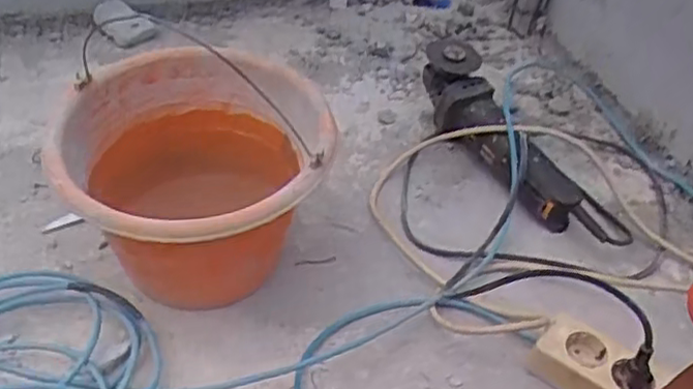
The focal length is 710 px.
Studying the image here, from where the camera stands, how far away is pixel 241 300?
2.290 ft

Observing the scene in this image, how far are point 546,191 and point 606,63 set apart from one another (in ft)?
1.012

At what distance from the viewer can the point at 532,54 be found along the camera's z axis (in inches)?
42.36

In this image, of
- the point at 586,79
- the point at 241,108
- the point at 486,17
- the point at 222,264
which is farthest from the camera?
the point at 486,17

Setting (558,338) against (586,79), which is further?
(586,79)

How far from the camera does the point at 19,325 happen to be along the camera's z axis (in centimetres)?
65.2

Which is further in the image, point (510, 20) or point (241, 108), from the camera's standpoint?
point (510, 20)

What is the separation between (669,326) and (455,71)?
1.218ft

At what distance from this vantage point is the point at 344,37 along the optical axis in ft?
3.499

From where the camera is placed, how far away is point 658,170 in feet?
2.926

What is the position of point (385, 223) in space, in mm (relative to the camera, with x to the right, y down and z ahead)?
(44, 33, 802)

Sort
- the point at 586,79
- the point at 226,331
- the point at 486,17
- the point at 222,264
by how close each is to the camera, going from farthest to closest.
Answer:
1. the point at 486,17
2. the point at 586,79
3. the point at 226,331
4. the point at 222,264

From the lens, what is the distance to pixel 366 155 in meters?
0.890

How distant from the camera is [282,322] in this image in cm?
69.7

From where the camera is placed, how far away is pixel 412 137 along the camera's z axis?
91.6cm

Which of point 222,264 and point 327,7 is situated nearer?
point 222,264

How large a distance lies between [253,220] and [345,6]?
630 millimetres

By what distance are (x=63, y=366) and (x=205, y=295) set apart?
0.136m

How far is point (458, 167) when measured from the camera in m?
0.869

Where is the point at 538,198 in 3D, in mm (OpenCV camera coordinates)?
(213, 4, 793)

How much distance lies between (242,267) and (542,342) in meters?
0.281

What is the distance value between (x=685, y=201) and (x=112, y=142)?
656 mm

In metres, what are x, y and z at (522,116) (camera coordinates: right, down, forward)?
(0.241, -0.107, 0.976)
